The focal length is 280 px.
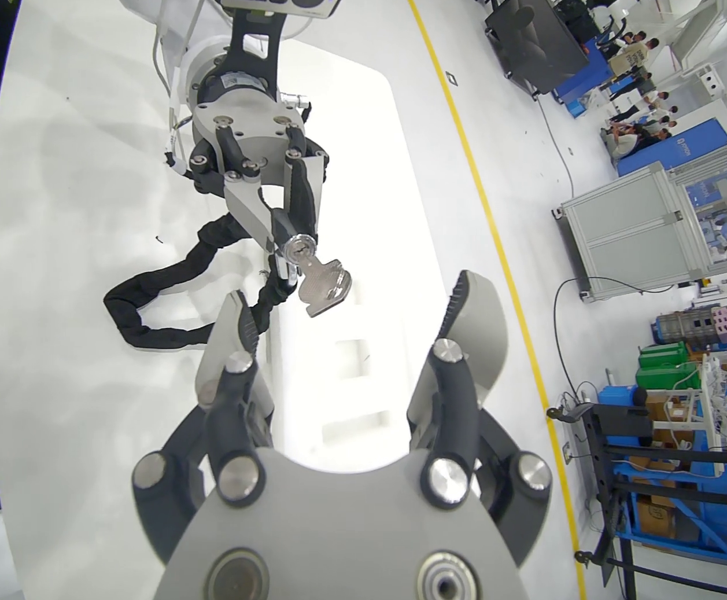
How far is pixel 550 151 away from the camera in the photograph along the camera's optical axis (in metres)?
3.125

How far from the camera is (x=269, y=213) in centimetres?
15.6

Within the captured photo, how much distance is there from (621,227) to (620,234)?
2.53 inches

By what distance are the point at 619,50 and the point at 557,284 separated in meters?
3.873

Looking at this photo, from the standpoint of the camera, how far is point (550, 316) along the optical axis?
7.186 ft

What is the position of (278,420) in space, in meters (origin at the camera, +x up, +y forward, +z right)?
(-0.135, 0.306, -0.098)

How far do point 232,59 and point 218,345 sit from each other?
0.217 m

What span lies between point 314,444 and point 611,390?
126.37 inches

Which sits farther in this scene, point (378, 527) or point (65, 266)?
point (65, 266)

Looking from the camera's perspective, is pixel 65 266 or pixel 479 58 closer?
pixel 65 266

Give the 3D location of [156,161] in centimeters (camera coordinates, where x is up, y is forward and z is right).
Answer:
(16.7, 31.2, -25.4)

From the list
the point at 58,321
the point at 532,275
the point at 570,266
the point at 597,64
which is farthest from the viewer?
the point at 597,64

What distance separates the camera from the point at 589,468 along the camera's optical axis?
2.091m

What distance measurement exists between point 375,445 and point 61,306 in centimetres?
37.5

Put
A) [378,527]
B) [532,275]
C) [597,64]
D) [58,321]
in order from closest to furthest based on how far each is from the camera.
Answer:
[378,527] → [58,321] → [532,275] → [597,64]

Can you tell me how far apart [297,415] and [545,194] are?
3.234 metres

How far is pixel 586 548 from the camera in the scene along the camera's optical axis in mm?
1861

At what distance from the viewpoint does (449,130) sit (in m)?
1.966

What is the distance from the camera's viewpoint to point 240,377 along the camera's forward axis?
0.275 feet

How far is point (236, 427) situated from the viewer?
0.070 m

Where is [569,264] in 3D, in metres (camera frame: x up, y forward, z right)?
(0.338, 2.669, 1.967)

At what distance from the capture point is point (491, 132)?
2345 millimetres

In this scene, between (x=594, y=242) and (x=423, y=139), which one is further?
(x=594, y=242)
